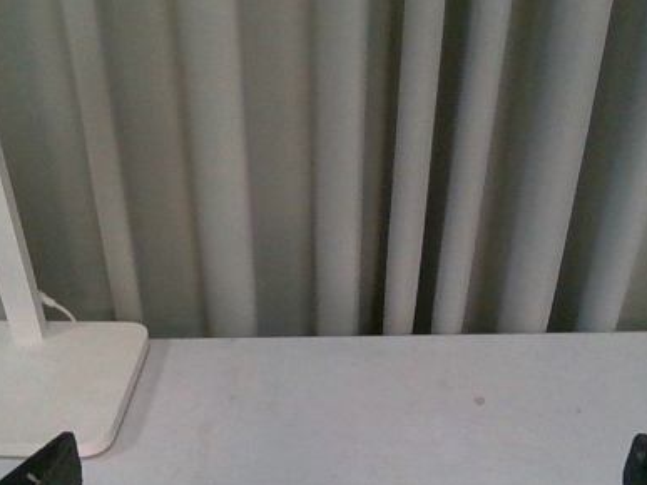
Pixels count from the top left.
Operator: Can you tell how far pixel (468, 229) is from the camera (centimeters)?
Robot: 59 cm
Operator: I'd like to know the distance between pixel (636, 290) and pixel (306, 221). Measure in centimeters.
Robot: 33 cm
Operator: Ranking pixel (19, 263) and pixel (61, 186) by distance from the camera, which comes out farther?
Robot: Pixel (61, 186)
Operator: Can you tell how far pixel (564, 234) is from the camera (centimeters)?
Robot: 59 cm
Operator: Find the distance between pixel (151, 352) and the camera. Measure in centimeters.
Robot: 57 cm
